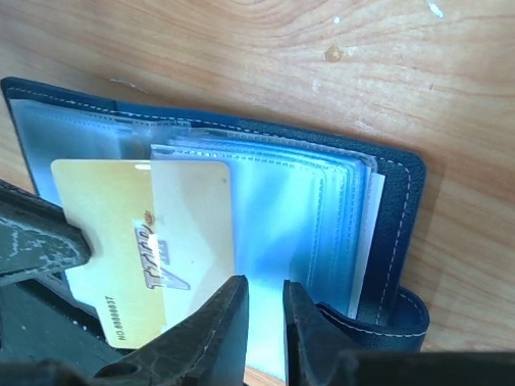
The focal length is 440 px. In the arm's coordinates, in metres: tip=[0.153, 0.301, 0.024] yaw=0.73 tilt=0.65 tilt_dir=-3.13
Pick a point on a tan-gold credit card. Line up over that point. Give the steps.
Tan-gold credit card: pixel (150, 208)
Where the gripper would land: (267, 284)
Offset right in the image ≈ -0.035 m
Offset up in the image ≈ 0.026 m
Image right, in the arm's axes = (cos(yaw), sin(yaw)) = (cos(0.73), sin(0.73)) = (0.745, 0.667)
Image up, in the arm's axes = (-sin(yaw), cos(yaw)) = (-0.667, 0.745)
Move = offset right · image right + offset up · image up = -0.035 · (0.745, 0.667) + 0.026 · (-0.667, 0.745) = (-0.043, -0.004) m
Goal = tip + move = (0.153, 0.301) + (-0.043, -0.004) = (0.110, 0.297) m
Distance to move = √((-0.043)² + (-0.004)²) = 0.043 m
Lined up before the move (within 0.02 m)? 0.043 ≥ 0.02, so no
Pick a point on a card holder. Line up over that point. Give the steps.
Card holder: pixel (390, 324)
Where the gripper would land: (267, 284)
Offset right in the image ≈ 0.042 m
Offset up in the image ≈ -0.004 m
Image right, in the arm's axes = (cos(yaw), sin(yaw)) = (cos(0.73), sin(0.73)) = (0.745, 0.667)
Image up, in the arm's axes = (-sin(yaw), cos(yaw)) = (-0.667, 0.745)
Move = offset right · image right + offset up · image up = 0.042 · (0.745, 0.667) + (-0.004) · (-0.667, 0.745) = (0.034, 0.025) m
Goal = tip + move = (0.153, 0.301) + (0.034, 0.025) = (0.187, 0.326) m
Distance to move = √(0.034² + 0.025²) = 0.042 m
Lined up before the move (within 0.02 m)? 0.042 ≥ 0.02, so no
